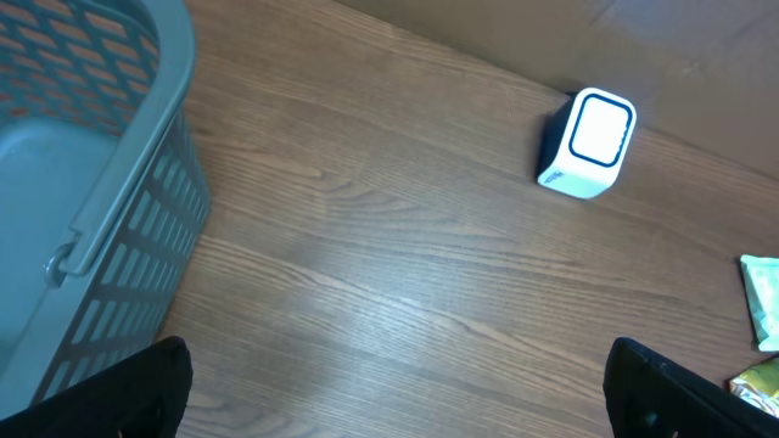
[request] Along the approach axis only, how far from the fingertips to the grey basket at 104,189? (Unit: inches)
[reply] 4.3 inches.
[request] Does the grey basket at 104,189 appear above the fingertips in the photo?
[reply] Yes.
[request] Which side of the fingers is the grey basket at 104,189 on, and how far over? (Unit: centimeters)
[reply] Left 14.2 centimeters.
